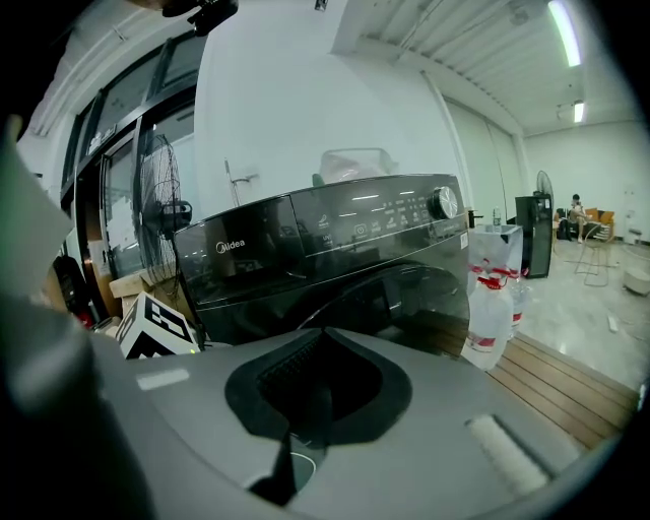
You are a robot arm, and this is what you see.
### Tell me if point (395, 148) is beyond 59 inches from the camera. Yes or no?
No.

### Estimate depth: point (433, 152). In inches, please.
42.2

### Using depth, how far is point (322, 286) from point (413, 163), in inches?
53.4

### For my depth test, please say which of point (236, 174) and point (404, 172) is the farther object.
point (404, 172)

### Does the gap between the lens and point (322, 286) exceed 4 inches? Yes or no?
Yes.

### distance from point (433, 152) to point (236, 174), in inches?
63.6

